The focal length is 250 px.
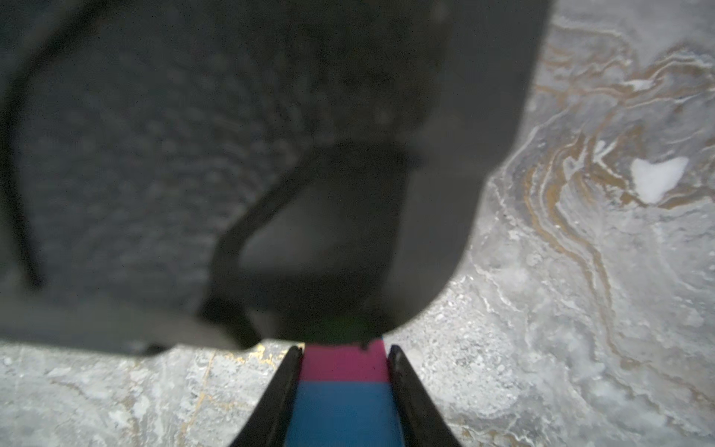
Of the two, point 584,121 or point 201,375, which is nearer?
point 584,121

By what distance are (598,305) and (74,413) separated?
28.1 cm

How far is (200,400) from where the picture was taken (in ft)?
0.450

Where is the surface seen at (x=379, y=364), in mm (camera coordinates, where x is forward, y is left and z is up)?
(77, -10, -42)

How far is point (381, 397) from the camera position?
6.9cm

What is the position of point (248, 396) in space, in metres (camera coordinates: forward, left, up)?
(0.136, 0.053, -0.090)

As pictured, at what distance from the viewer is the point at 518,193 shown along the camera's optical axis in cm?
10.3

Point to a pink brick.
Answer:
(345, 363)

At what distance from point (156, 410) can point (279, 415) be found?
0.426 ft

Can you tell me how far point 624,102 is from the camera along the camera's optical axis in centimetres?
9.3

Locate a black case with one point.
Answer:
(194,155)

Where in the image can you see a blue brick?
(345, 414)

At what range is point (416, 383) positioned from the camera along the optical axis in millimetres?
74

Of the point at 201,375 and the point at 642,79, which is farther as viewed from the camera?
the point at 201,375

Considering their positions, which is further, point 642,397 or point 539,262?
point 642,397

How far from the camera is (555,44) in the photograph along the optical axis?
8.8 centimetres

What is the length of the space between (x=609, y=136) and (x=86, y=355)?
0.842ft

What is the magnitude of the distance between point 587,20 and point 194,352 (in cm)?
21.0

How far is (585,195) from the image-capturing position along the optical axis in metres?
0.103

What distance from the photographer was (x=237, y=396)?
136mm
